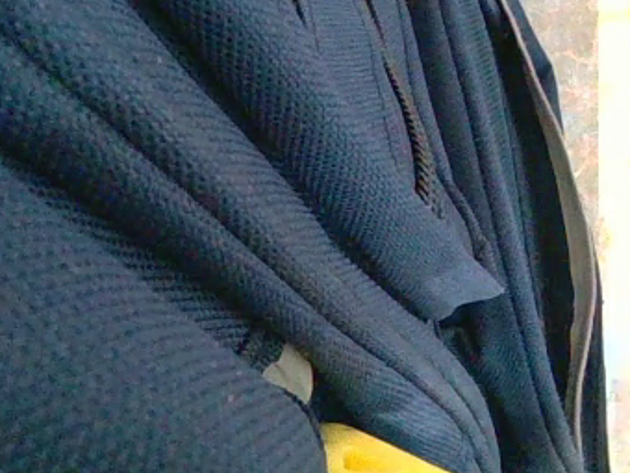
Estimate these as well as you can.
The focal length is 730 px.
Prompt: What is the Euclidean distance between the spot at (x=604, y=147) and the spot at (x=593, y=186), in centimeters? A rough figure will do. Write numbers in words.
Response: Eight centimetres.

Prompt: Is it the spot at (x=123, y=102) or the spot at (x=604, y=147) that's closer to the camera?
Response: The spot at (x=123, y=102).

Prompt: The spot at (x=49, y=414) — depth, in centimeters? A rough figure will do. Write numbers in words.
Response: Five centimetres.

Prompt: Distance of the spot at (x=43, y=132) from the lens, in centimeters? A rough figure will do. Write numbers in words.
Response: Six centimetres.

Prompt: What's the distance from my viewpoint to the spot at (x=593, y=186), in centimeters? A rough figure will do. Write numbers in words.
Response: Sixty-three centimetres.

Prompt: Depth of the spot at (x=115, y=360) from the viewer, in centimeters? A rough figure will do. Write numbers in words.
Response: Five centimetres.

